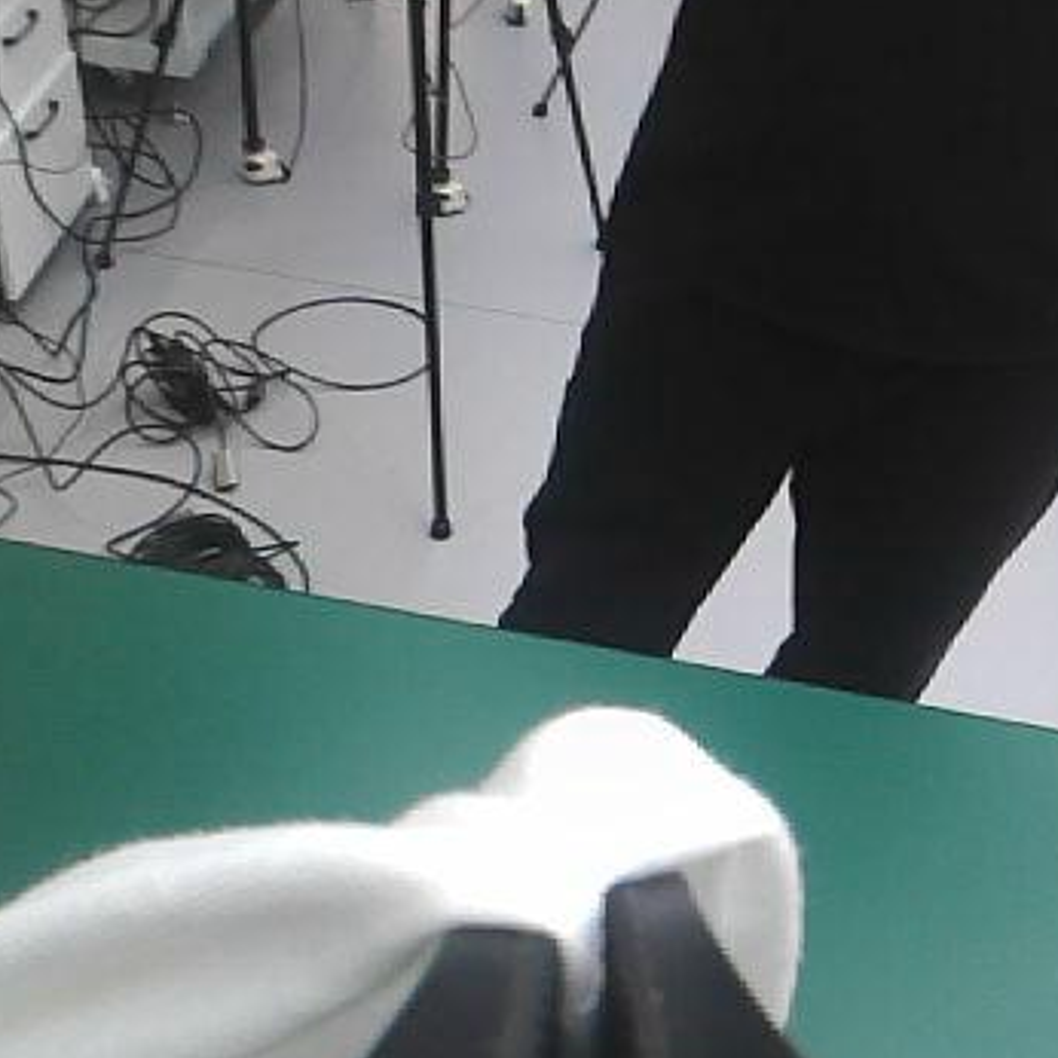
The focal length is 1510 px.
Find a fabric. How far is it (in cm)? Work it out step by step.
Location: (921, 469)
Edge pixels: (557, 440), (1022, 531)
Apparent size = √((1022 − 557)² + (531 − 440)²) = 474 px
Actual size ≈ 35.2 cm
Depth = focal length × actual size / apparent size = 1510 × 35.2 / 474 = 112.1 cm
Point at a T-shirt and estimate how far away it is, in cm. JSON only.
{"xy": [915, 142], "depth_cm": 85.4}
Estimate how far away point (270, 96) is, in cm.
314.0
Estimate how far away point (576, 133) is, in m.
2.885
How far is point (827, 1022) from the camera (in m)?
0.666
